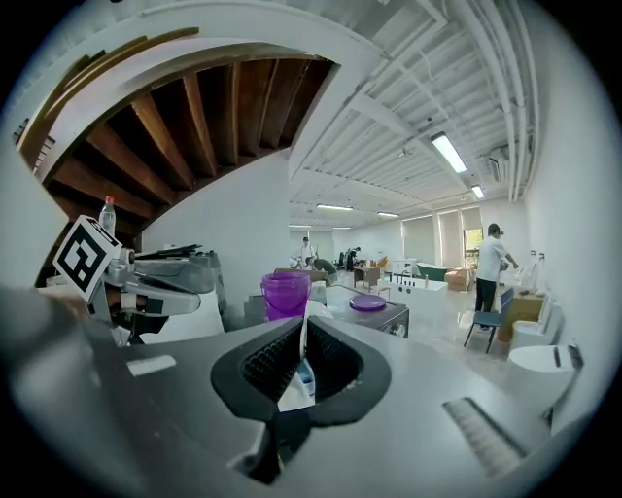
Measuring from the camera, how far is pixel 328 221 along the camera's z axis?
490.6 cm

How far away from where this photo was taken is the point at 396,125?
3.940ft

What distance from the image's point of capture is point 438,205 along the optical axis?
11.895 feet

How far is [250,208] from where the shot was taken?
160.5 centimetres

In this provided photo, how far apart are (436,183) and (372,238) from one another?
2.786 metres

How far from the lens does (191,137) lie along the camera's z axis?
2.462ft

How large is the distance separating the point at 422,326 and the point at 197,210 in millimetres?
3921

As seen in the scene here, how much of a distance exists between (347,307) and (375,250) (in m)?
4.945

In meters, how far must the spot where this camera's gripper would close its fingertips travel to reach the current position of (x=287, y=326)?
0.018

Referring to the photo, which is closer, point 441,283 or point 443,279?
point 441,283

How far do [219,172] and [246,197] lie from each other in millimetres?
429

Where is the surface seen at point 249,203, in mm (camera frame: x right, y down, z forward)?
(-677, -472, 1601)

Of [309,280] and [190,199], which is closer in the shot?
[309,280]

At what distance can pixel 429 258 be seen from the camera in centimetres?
391.1

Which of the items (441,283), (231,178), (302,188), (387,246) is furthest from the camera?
(387,246)

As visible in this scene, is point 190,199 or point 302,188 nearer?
point 190,199

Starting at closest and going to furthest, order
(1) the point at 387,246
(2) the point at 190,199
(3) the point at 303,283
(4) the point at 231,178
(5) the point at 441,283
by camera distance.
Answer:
(3) the point at 303,283, (2) the point at 190,199, (4) the point at 231,178, (5) the point at 441,283, (1) the point at 387,246

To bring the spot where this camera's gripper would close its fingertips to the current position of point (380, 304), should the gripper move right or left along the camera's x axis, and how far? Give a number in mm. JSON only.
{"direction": "right", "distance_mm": 310}

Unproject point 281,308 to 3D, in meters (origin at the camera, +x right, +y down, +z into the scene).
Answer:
(-0.083, 0.198, 0.430)

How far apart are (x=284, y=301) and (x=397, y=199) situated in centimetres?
441.5

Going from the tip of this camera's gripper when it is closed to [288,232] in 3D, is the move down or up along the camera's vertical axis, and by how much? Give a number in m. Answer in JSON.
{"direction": "up", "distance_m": 0.199}

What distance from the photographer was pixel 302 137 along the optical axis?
1.451 meters

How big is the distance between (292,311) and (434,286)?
119.31 inches

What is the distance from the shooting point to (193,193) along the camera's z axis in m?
1.325

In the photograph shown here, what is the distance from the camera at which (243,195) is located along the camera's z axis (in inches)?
61.83

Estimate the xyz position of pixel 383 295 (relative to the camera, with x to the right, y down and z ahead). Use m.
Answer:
(1.257, 0.844, 2.239)

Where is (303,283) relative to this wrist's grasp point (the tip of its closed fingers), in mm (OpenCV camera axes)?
(-7, 69, 347)
